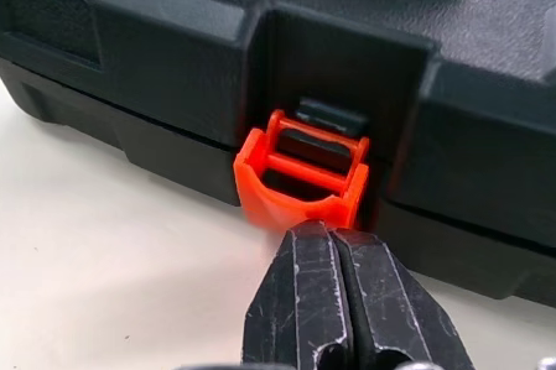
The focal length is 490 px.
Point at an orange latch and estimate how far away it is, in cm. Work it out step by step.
Position in the image: (305, 172)
Edges: (235, 157), (362, 197)
Apparent span = √((362 - 235)² + (197 - 157)²) = 133 px
Physical span ≈ 2.6 cm
Depth = focal length · physical span / apparent span = 490 · 2.6 / 133 = 9.6 cm
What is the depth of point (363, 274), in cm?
7.2
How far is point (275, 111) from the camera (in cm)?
10.5
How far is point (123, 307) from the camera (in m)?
0.12
